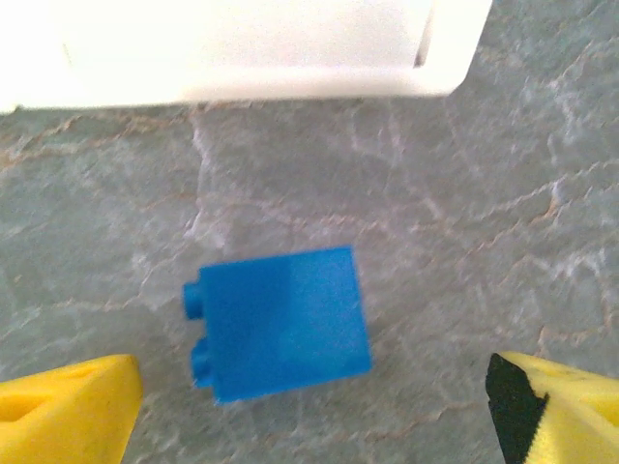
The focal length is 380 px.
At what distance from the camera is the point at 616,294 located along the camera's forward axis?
14.8cm

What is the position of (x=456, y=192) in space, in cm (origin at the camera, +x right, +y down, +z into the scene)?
(5.6, -1.5, 14.1)

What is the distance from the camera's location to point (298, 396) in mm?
120

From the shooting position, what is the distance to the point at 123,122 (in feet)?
0.397

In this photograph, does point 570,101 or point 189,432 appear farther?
point 570,101

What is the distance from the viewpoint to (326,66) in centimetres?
10.1

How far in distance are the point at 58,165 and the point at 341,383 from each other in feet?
0.367

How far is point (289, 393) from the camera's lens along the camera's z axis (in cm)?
11.9

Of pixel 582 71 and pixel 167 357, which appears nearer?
pixel 167 357

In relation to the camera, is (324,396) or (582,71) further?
(582,71)

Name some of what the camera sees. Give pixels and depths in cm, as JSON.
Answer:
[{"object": "blue lego", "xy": [280, 323], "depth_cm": 9.1}]

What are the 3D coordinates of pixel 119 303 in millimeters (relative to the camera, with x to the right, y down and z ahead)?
(-56, 21, 113)

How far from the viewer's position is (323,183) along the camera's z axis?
131 millimetres

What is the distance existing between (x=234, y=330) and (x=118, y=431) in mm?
35

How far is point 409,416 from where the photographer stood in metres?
0.126

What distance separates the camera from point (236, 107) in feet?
0.423

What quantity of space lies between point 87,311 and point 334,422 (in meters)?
0.083
